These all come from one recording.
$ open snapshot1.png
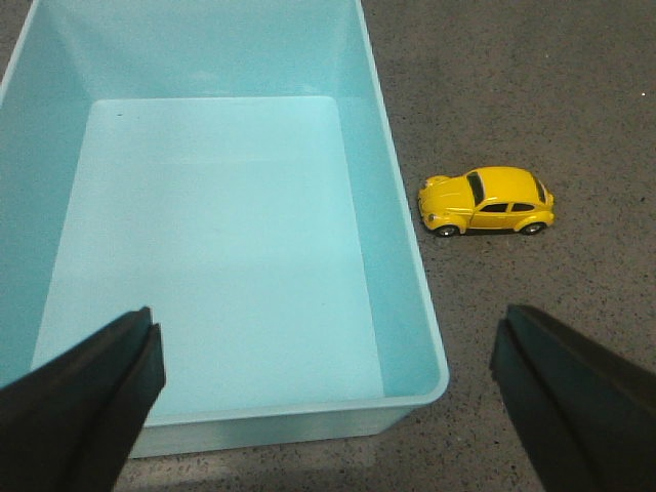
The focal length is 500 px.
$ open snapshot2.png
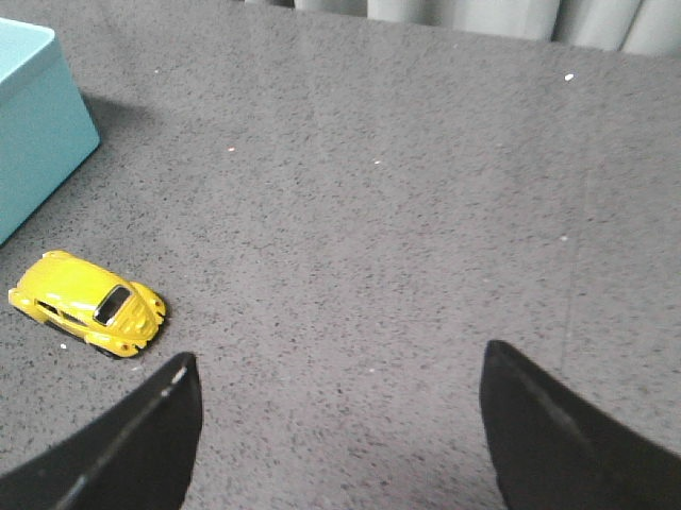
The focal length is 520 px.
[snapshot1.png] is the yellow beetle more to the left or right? right
